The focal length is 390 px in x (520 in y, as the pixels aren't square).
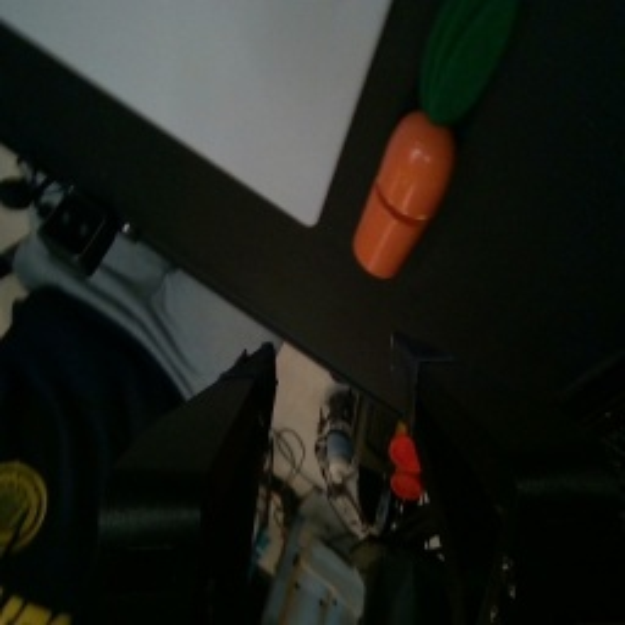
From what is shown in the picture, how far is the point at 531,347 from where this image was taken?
25.3 centimetres

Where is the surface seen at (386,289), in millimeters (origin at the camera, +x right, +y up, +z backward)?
(50, 11, -268)

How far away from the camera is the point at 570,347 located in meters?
0.244

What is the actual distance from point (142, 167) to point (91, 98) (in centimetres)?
4.6

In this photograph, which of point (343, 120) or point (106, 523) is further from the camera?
point (343, 120)

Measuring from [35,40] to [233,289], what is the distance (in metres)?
0.182

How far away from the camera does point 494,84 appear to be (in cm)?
18.8

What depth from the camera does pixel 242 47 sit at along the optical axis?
214 mm

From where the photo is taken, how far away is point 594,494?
0.071 meters

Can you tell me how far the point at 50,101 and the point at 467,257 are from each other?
0.305 meters

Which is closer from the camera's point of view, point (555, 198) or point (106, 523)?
point (106, 523)

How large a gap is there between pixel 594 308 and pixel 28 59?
39.1 centimetres

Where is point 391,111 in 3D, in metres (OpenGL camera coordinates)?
(0.042, 0.082, -0.210)

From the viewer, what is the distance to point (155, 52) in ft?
0.752

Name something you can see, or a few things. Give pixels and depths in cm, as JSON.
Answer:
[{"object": "carrot", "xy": [404, 191], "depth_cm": 20.4}, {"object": "white board", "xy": [220, 74], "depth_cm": 22.5}]

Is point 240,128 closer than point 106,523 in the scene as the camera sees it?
No

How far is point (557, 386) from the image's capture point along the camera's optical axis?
0.261m

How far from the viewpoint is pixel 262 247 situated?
28.4 centimetres
